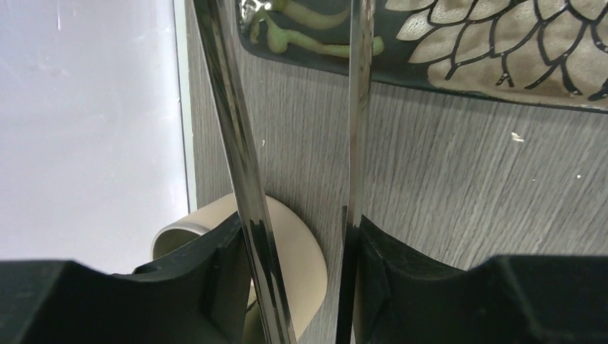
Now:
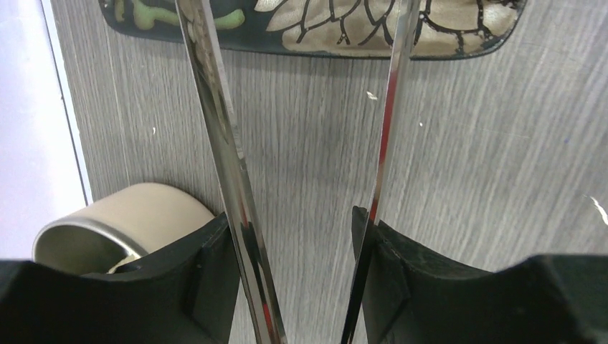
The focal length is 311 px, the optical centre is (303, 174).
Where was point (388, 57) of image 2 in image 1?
[565, 107]
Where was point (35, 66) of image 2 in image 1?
[163, 73]
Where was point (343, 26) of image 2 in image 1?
[505, 63]
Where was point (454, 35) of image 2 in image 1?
out of view
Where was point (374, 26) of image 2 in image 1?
[549, 67]
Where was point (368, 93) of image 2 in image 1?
[512, 134]
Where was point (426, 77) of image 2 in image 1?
[598, 124]
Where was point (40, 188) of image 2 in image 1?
[155, 182]
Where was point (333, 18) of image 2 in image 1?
[492, 53]
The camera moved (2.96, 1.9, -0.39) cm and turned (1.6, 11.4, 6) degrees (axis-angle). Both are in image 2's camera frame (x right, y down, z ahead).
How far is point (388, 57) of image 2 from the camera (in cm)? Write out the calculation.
Same point in image 1: (565, 107)
Lens distortion: small
Corrected for the turn = (565, 107) rotated by (-1.6, -11.4, -6) degrees = (466, 103)
Disparity in x = 466 - 388 = 78 px
Pixels from centre = 466 - 303 = 163 px
Depth = (focal length * move right - pixels from centre * move ahead) / disparity = (311 * 2.96 - 163 * (-0.39)) / 78 = (920.56 - (-63.57)) / 78 = 984.13 / 78 = 12.6 cm
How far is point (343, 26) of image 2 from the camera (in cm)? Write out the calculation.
Same point in image 1: (505, 63)
Lens distortion: small
Corrected for the turn = (505, 63) rotated by (-1.6, -11.4, -6) degrees = (414, 67)
Disparity in x = 414 - 343 = 71 px
Pixels from centre = 414 - 303 = 111 px
Depth = (focal length * move right - pixels from centre * move ahead) / disparity = (311 * 2.96 - 111 * (-0.39)) / 71 = (920.56 - (-43.29)) / 71 = 963.85 / 71 = 13.6 cm
